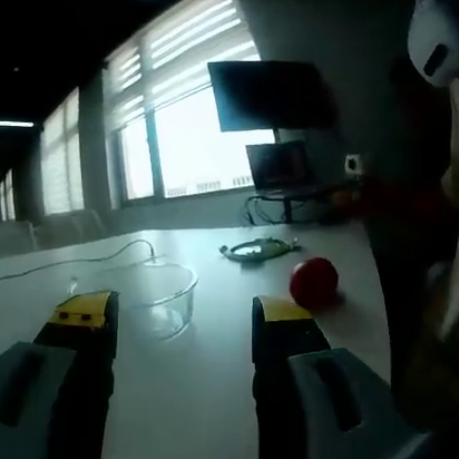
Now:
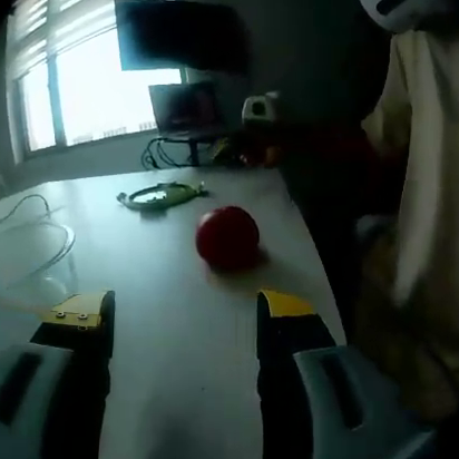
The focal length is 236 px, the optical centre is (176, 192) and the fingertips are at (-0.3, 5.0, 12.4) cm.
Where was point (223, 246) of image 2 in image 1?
[308, 291]
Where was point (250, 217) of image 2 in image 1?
[331, 266]
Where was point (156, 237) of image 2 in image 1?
[253, 285]
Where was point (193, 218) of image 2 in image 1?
[287, 269]
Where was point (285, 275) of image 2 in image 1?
[359, 318]
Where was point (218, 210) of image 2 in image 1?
[308, 260]
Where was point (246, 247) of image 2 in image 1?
[326, 291]
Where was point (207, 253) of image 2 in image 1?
[296, 297]
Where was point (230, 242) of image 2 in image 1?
[313, 287]
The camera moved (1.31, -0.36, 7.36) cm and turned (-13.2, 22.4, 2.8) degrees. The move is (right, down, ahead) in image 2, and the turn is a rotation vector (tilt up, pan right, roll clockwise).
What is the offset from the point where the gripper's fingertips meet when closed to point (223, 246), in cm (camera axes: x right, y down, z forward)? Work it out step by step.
In image 1: (308, 291)
Lens distortion: too large to triangulate
Depth ≈ 22.4 cm
Right of the camera ≈ 4.6 cm
Down from the camera ≈ 5.3 cm
From the fingertips = (right, down, depth) − fingertips = (4.6, 5.3, 22.4) − (-0.3, 5.0, 12.4) = (4.9, 0.3, 10.0) cm
If I closed now, would that point be between the fingertips? no
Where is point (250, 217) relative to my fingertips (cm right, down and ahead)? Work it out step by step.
In image 1: (331, 266)
Lens distortion: too large to triangulate
Depth ≈ 23.7 cm
Right of the camera ≈ 7.6 cm
Down from the camera ≈ 2.6 cm
From the fingertips = (right, down, depth) − fingertips = (7.6, 2.6, 23.7) − (-0.3, 5.0, 12.4) = (7.9, -2.4, 11.3) cm
If I closed now, would that point be between the fingertips? no
